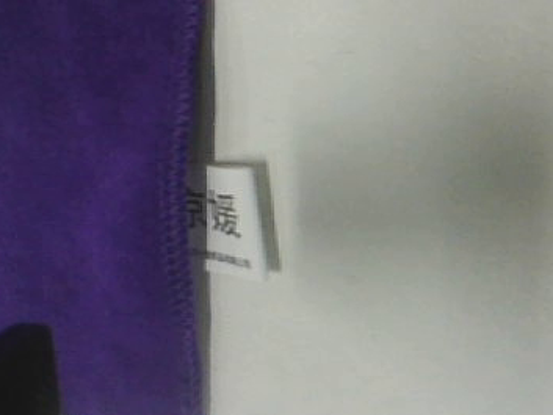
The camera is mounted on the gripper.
Guess how far the small white label at (226, 221) is from the lens.
Answer:
15.4 cm or so.
Find the real distance, not the image one, between the small white label at (226, 221) and pixel (54, 47).
Answer:
That's roughly 5.0 cm.
Are the camera and pixel (462, 166) separated by more than 20 cm? Write 1 for yes and 0 for no.
Answer:
0
